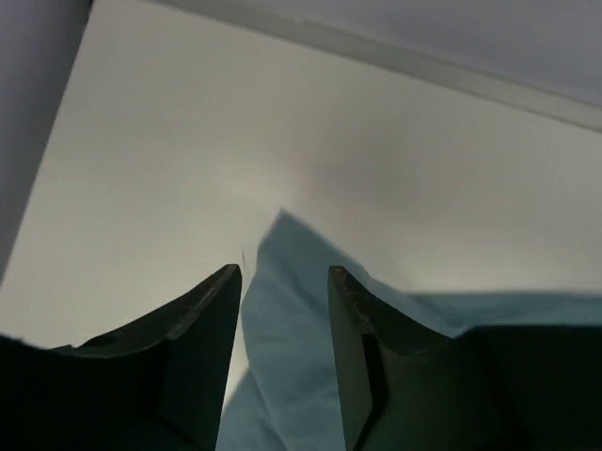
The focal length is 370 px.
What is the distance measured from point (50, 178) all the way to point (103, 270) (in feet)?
0.31

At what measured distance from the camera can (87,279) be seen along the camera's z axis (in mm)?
313

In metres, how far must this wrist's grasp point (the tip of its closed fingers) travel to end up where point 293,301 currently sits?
0.16

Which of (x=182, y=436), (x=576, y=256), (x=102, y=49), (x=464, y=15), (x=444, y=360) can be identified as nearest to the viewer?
(x=444, y=360)

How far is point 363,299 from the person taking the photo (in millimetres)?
103

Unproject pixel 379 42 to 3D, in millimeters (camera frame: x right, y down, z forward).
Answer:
(71, -164, 317)

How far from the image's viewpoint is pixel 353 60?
12.39 inches

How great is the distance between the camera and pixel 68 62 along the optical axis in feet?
1.11

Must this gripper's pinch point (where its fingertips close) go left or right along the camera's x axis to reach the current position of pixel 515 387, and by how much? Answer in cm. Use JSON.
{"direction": "right", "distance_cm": 2.4}

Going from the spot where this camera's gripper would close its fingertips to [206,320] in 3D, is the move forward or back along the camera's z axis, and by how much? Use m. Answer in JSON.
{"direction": "back", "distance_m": 0.048}

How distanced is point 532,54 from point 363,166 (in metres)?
0.16

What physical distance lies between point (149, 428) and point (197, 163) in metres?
0.27

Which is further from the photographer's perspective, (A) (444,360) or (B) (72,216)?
(B) (72,216)

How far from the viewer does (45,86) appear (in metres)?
0.33

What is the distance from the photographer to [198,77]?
0.32 meters

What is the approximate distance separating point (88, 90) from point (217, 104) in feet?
0.39

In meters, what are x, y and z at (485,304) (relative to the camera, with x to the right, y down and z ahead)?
(0.154, 0.060, 0.299)

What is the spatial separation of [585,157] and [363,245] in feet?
0.65

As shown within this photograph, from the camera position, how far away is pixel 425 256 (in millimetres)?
303

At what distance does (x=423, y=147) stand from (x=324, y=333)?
0.17 metres

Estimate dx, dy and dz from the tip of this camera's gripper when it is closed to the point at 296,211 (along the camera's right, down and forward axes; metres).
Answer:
(0.005, -0.033, 0.160)

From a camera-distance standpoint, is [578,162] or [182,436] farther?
[578,162]

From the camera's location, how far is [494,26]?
271 mm

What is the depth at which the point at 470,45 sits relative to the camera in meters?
0.30

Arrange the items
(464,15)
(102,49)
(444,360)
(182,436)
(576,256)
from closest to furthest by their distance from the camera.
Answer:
(444,360) < (182,436) < (464,15) < (576,256) < (102,49)

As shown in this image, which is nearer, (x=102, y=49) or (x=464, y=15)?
(x=464, y=15)

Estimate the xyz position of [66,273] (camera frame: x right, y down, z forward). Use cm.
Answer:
(-20.0, 3.7, 31.4)
